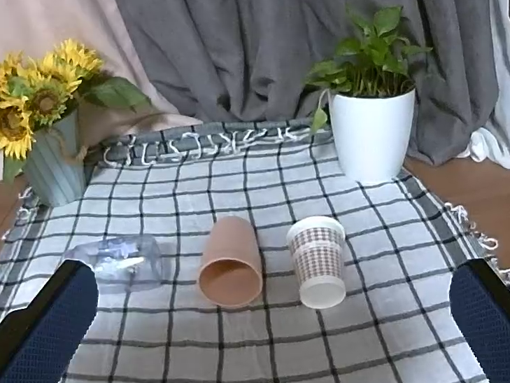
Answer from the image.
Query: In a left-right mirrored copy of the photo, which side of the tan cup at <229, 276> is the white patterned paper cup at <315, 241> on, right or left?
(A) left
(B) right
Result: (A)
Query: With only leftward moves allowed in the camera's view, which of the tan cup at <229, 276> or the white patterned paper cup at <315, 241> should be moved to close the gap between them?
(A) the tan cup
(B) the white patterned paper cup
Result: (B)
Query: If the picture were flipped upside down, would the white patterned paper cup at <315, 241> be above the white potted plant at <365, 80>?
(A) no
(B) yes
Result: (B)
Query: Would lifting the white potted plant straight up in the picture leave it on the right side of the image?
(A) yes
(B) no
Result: (A)
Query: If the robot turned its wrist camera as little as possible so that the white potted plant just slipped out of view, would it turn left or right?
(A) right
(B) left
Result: (B)
